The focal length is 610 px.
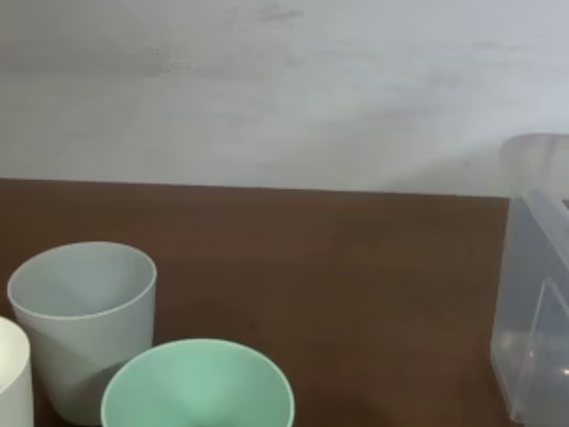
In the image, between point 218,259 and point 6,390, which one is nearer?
point 6,390

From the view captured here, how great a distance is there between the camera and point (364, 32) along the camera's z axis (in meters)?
0.58

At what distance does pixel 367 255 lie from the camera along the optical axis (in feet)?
1.69

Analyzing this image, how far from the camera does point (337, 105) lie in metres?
0.60

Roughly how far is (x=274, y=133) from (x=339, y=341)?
0.27m

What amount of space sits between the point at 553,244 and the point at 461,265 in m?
0.24

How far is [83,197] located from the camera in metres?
0.61

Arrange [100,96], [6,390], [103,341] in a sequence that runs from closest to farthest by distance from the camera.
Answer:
[6,390]
[103,341]
[100,96]

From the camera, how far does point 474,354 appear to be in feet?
1.31

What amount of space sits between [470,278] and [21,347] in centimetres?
34.7

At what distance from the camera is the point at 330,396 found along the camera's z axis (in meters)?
0.36

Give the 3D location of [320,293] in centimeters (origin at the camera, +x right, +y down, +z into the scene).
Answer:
(2.6, 6.0, 46.1)

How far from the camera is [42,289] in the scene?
0.32m

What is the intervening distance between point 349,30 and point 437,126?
125 mm

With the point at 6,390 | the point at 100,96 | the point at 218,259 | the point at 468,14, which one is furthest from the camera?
the point at 100,96

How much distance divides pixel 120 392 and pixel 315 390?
149 millimetres

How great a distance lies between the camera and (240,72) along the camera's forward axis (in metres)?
0.59

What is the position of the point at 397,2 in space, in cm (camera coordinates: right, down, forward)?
(9.9, -18.6, 56.7)

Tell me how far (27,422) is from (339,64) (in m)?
0.44

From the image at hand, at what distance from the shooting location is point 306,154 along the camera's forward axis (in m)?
0.62

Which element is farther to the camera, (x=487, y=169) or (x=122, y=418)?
(x=487, y=169)

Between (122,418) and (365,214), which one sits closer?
(122,418)

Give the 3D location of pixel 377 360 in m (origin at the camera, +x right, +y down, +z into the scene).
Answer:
(0.058, 0.094, 0.391)
